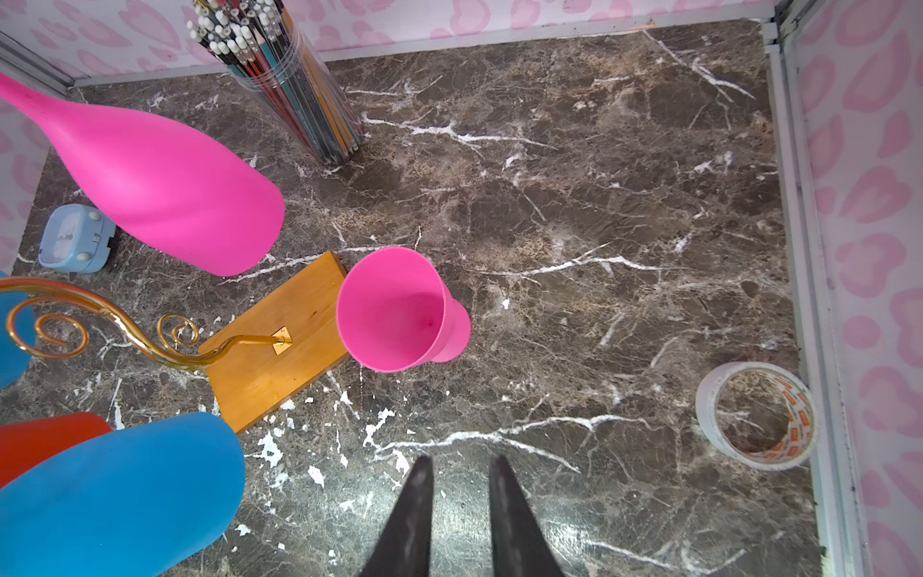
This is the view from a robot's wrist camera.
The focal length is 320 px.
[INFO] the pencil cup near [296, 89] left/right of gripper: Left.
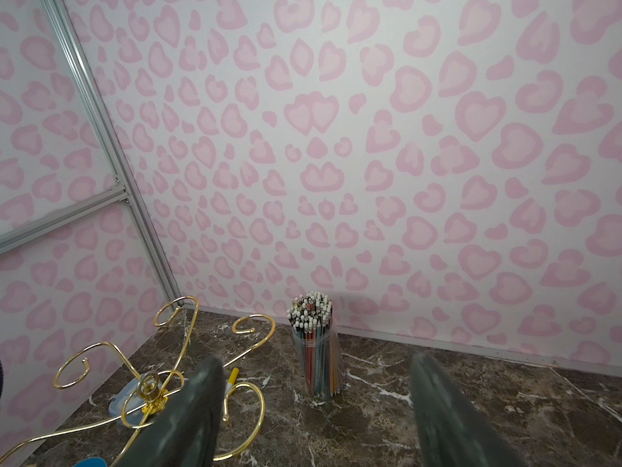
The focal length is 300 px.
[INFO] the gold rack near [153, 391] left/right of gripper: Left.
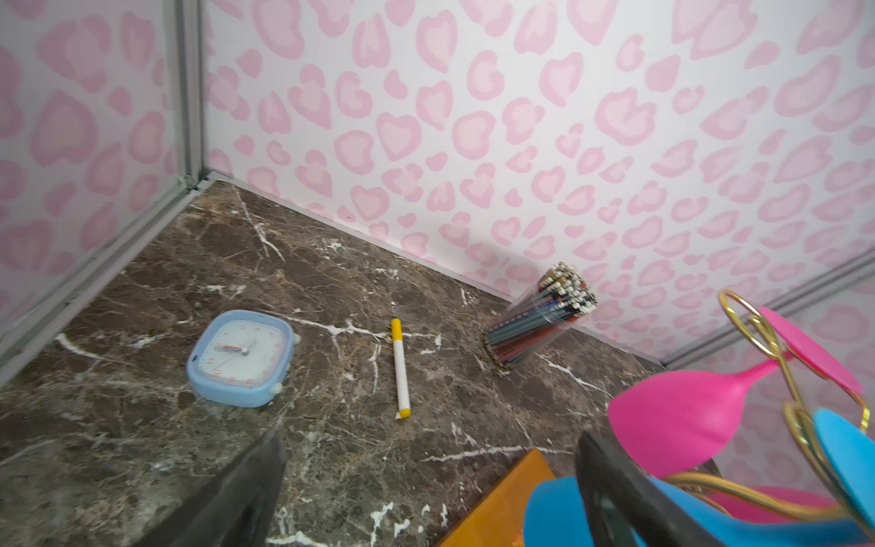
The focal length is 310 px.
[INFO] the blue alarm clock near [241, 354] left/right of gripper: Left.
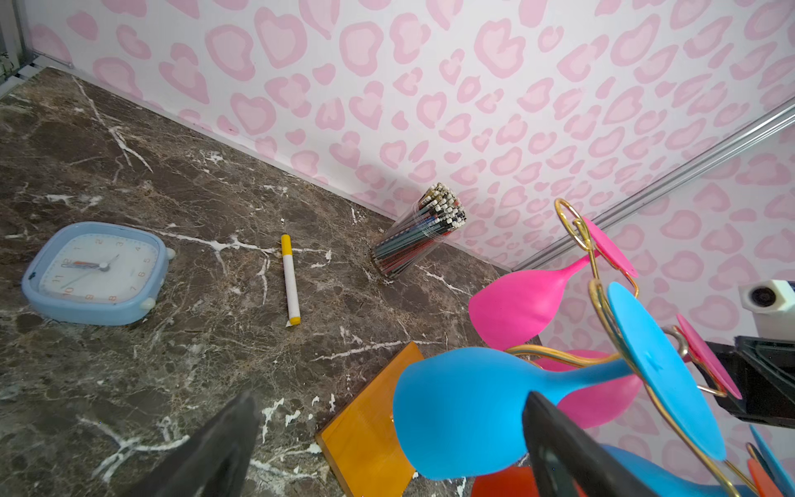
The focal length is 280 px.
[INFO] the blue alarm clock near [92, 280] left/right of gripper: Left.
